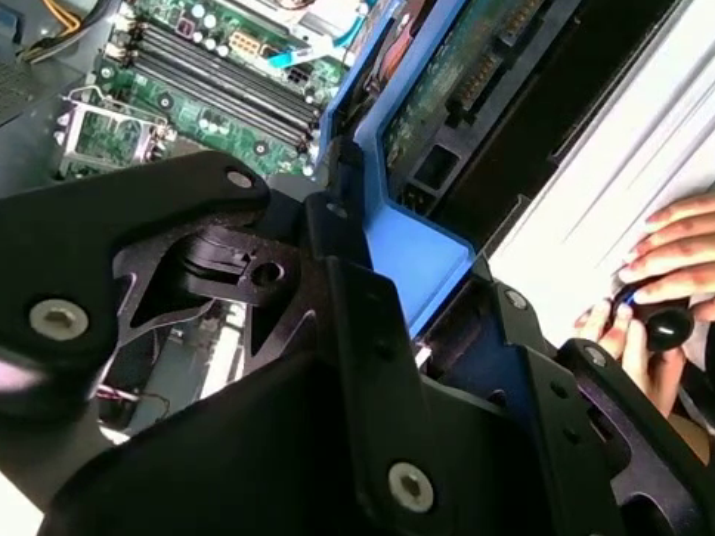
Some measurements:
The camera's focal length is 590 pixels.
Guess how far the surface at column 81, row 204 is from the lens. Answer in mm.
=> 84 millimeters
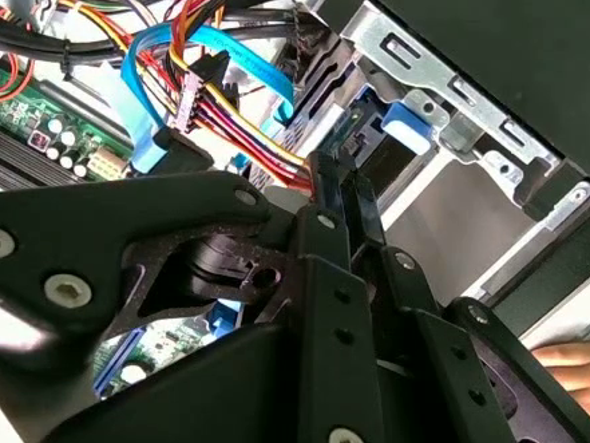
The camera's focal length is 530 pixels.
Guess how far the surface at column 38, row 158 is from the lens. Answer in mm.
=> 323 millimeters
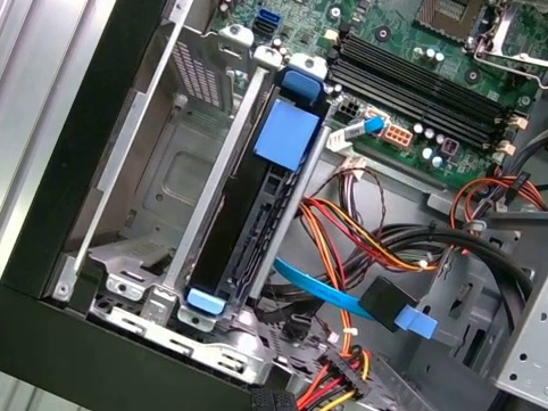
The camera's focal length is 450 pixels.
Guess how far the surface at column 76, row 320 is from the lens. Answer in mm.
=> 181 millimeters
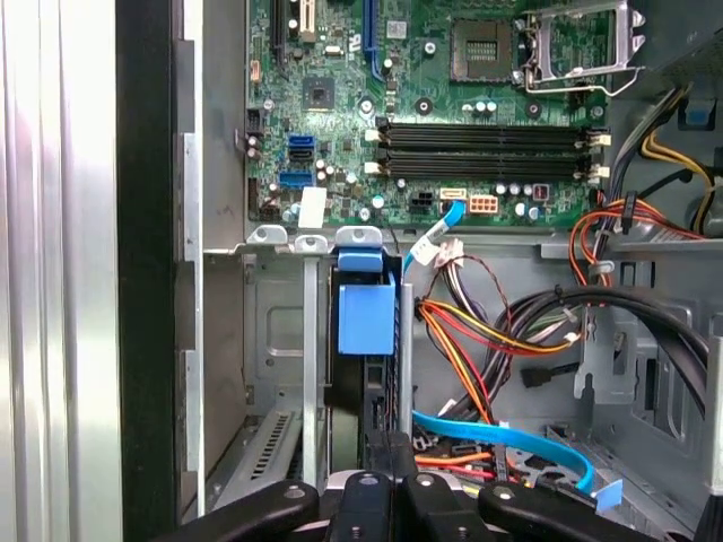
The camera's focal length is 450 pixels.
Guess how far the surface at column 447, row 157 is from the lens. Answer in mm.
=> 302 millimeters
